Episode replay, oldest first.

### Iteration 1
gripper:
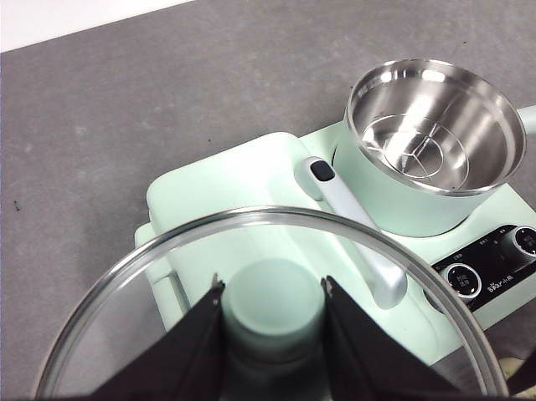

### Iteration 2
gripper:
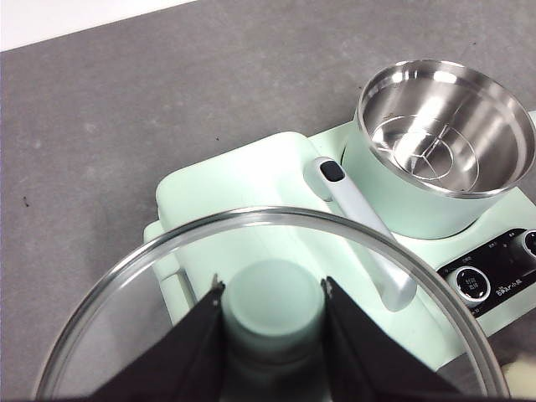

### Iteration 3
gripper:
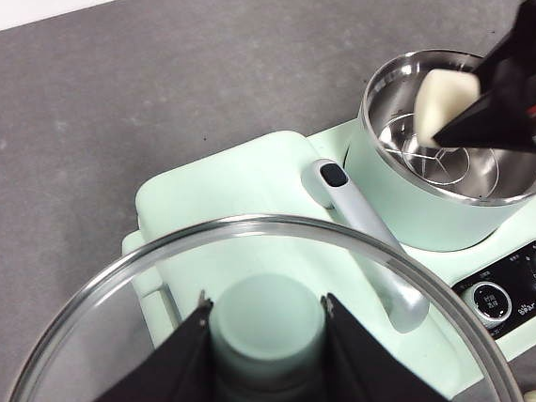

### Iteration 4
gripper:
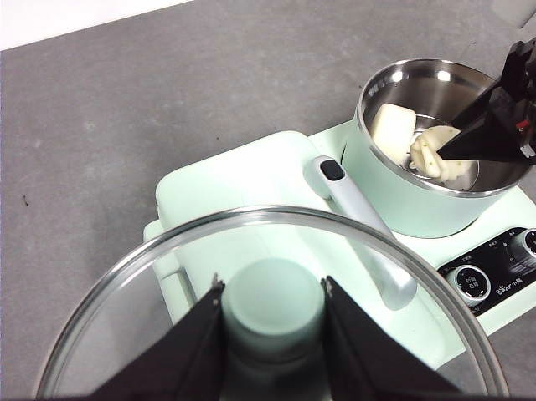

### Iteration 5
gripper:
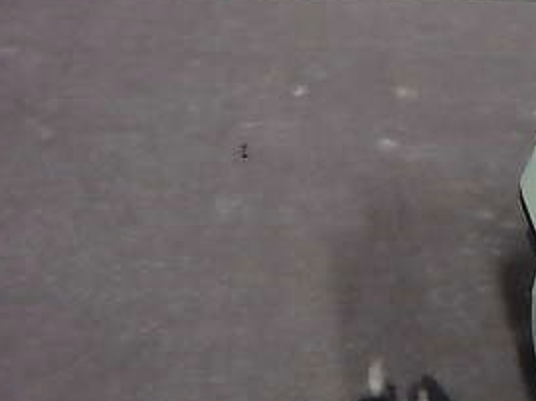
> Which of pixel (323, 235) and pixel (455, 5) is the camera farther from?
pixel (455, 5)
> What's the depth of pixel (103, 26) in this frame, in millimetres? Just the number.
630
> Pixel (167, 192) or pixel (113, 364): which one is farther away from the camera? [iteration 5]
pixel (167, 192)
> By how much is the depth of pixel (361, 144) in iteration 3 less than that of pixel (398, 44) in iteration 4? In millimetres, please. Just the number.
260
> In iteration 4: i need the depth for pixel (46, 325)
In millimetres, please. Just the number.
369
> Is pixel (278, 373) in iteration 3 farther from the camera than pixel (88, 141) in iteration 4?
No
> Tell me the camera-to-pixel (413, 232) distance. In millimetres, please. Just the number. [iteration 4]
363
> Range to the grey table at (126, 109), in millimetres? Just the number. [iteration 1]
514
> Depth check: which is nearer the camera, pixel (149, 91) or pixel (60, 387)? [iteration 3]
pixel (60, 387)
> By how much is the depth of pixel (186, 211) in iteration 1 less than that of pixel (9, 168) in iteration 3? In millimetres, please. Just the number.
120
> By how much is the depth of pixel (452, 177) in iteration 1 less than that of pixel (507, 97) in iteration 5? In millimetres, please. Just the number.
145
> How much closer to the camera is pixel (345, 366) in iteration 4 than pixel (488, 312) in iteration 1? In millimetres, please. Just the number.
249
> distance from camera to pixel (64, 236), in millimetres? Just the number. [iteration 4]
415
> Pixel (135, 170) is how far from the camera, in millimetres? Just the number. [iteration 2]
464
